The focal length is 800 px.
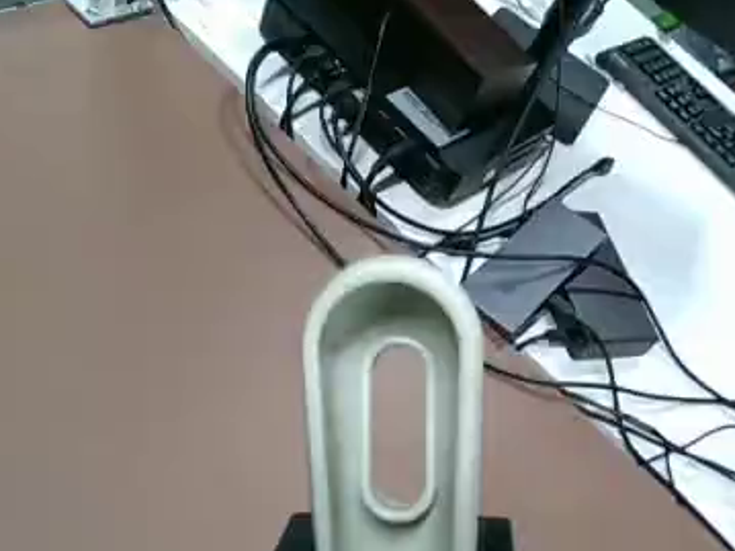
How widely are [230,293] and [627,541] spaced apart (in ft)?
1.157

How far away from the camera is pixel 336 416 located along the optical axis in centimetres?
14.4

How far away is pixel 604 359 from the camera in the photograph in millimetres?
665

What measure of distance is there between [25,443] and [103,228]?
0.573 feet

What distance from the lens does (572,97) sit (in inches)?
36.11

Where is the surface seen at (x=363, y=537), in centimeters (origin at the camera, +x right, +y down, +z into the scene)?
(-0.1, 4.8, 14.5)

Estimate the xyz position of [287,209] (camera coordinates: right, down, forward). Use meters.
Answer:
(-0.064, -0.054, 0.668)

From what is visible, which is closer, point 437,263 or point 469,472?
point 469,472

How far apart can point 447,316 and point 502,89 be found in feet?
2.041

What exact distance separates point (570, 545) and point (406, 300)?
1.601 ft

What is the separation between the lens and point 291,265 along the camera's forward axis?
2.079 ft

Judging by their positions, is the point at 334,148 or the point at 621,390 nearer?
the point at 621,390

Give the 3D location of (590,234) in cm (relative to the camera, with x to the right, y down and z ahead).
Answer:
(20.1, -3.7, 69.9)

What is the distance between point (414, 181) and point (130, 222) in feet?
0.860

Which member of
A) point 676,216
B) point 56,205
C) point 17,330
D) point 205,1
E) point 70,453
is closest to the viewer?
point 70,453

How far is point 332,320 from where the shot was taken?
138mm

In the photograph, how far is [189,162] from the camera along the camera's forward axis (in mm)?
661

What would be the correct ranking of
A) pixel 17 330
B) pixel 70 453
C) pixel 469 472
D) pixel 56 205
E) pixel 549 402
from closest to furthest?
pixel 469 472, pixel 70 453, pixel 17 330, pixel 56 205, pixel 549 402

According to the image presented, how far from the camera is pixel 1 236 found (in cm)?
56.0

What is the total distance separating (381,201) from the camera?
0.709 m

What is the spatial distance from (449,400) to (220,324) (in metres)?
0.453

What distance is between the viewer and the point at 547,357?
67.4 cm

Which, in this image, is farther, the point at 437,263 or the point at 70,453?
the point at 437,263
